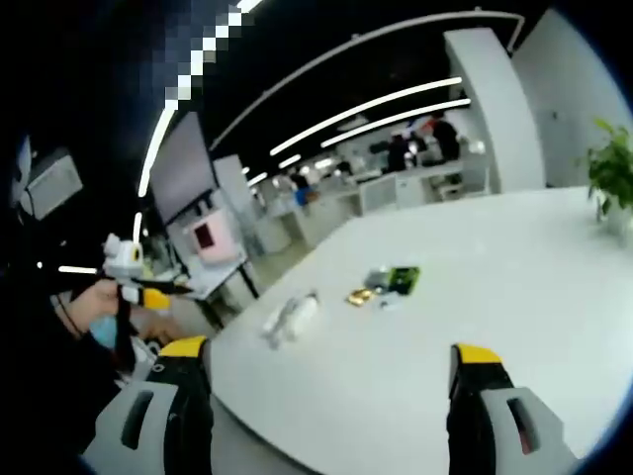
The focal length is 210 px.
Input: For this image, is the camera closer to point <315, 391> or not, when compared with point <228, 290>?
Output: yes
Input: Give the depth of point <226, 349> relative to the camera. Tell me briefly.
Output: Point <226, 349> lies at roughly 50.2 cm from the camera.
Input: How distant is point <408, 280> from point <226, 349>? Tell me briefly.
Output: The distance of point <226, 349> from point <408, 280> is about 54.6 cm.
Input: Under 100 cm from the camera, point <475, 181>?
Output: no
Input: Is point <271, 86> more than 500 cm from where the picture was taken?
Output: no
